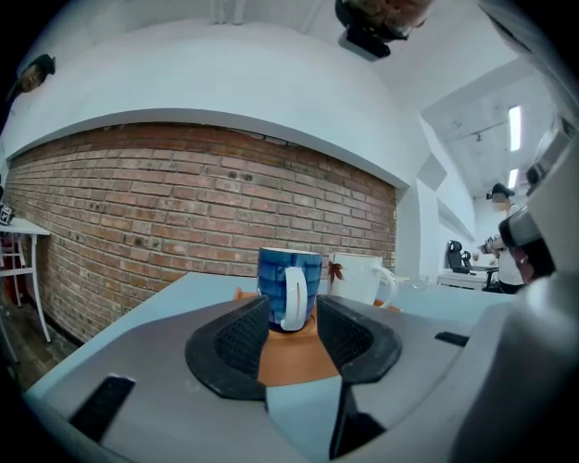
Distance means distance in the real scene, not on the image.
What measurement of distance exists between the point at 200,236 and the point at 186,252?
89mm

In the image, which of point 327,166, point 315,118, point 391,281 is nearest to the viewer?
point 391,281

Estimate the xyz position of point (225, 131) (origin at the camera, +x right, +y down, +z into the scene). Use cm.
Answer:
(-31.7, -49.5, 56.8)

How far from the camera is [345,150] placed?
623mm

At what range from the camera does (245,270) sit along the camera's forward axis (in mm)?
571

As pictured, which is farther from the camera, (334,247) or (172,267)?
(334,247)

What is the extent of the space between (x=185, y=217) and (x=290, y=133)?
1.925ft

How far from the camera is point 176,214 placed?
494 mm

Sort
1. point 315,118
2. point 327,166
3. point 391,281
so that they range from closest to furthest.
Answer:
point 391,281 → point 315,118 → point 327,166

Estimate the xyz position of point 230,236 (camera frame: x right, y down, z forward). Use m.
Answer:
(-0.248, 0.022, 0.561)

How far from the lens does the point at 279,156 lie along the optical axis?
648 mm

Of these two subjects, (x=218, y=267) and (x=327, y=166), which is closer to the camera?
(x=218, y=267)

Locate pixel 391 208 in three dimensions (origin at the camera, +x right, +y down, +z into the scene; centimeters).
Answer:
(75.7, -16.9, 89.4)

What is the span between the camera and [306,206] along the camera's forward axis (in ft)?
2.219

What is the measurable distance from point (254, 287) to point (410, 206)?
1.105 metres

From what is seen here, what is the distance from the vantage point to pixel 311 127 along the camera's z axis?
1.833 ft

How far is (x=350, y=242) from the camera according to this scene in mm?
749

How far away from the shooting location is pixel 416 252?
0.726m

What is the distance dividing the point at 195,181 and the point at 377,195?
1.063 metres

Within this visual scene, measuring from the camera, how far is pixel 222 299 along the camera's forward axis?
1.092 ft

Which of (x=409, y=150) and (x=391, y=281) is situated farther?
(x=409, y=150)

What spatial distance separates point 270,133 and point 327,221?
51.6cm

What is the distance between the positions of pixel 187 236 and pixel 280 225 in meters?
0.401
